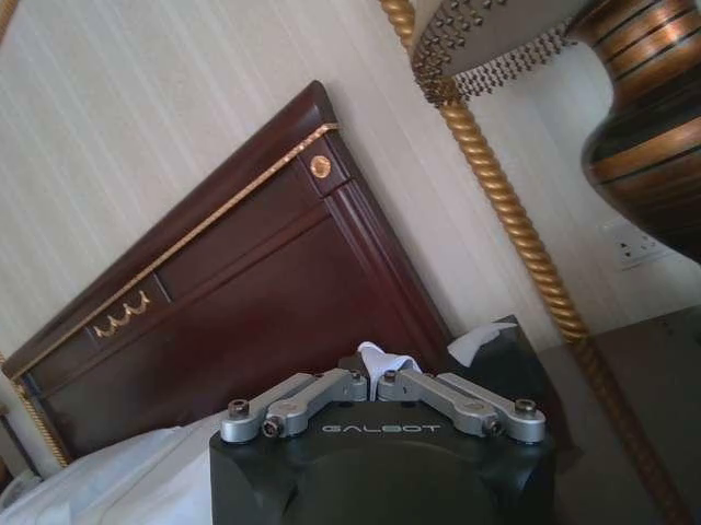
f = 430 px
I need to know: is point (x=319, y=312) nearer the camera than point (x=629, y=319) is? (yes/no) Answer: No.
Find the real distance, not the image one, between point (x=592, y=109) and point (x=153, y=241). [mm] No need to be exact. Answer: 980 millimeters.
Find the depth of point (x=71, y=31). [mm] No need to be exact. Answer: 1129 millimeters.
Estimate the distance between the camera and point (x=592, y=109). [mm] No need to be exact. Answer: 655 millimeters.
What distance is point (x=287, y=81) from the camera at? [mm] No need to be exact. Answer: 872 millimeters.
